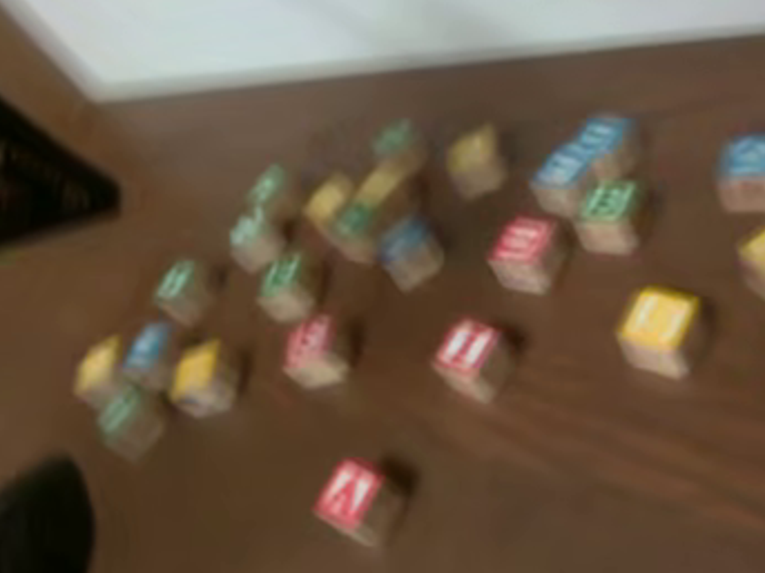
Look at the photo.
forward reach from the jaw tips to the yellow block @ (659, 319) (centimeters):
25
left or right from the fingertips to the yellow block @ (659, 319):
right
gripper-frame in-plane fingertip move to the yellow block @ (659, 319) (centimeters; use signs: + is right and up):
11, -12
